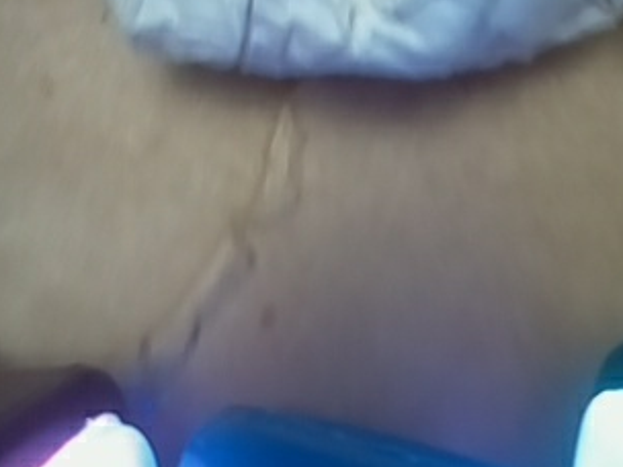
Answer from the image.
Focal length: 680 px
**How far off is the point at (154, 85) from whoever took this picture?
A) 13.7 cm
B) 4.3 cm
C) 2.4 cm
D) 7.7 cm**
D

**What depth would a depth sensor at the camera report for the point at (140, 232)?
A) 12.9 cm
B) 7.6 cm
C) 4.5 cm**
B

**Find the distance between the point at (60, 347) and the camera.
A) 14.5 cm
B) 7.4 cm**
B

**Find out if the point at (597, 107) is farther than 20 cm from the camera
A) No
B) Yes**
A

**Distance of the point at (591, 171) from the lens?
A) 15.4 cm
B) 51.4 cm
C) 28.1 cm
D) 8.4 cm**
D

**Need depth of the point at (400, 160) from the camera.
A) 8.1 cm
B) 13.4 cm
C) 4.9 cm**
A

